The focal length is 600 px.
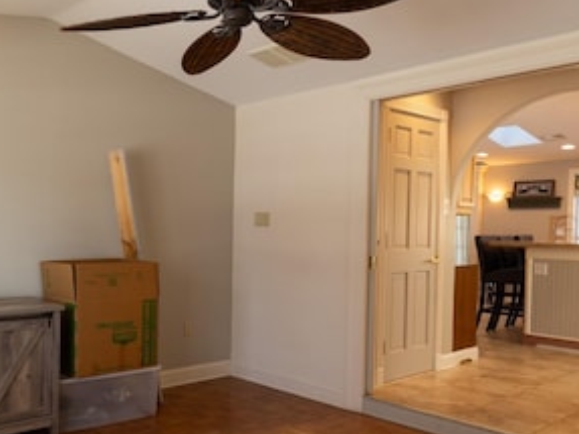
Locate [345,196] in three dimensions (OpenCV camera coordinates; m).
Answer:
(0.37, -0.14, 4.54)

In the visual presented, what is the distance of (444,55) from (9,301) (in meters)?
3.11

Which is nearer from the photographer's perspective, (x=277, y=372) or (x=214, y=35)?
(x=214, y=35)

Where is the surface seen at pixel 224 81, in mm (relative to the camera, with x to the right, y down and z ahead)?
(-531, -1061, 4797)

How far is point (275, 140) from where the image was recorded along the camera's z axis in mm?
4990

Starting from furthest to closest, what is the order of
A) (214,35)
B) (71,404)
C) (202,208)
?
(202,208)
(71,404)
(214,35)

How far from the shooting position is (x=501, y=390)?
4.94m

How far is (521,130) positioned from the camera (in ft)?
34.6

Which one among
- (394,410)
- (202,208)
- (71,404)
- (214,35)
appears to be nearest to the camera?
(214,35)

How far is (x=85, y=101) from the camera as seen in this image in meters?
4.20

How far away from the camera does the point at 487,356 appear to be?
6.33m

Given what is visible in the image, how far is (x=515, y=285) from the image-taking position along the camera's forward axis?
8.22 meters

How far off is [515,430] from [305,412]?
50.7 inches

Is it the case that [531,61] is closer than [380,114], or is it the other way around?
[531,61]

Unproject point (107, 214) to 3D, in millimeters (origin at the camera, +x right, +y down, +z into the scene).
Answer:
(-1357, -17, 4321)

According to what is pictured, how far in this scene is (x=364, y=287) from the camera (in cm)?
443

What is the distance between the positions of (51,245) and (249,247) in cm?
175

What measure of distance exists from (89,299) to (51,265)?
0.39 meters

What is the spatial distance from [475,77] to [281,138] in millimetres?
1538

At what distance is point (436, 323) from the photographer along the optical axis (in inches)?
217

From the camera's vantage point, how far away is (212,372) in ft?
16.5

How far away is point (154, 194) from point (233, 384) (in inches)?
66.7

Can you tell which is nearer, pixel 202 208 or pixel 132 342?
pixel 132 342
